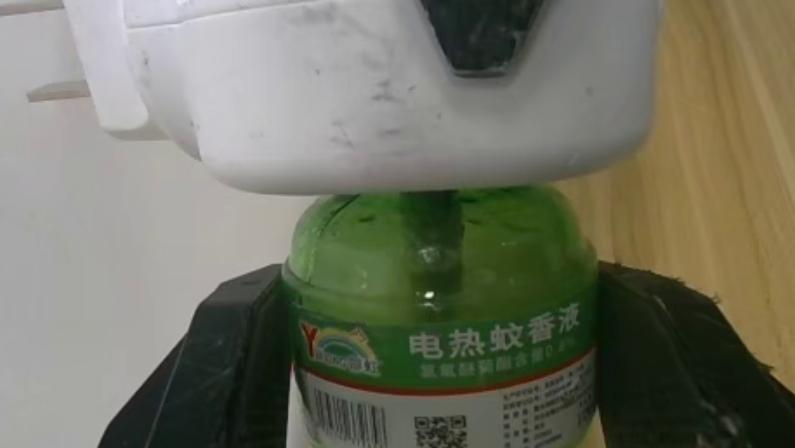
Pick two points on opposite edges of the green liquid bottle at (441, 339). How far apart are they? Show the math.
Real span ≈ 3.8 cm
Edges: (292, 347), (595, 332)
Span in the image = √((595 − 292)² + (347 − 332)²) = 303 px
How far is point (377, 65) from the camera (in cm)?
6.0
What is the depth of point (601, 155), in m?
0.067
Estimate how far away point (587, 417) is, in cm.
8.9
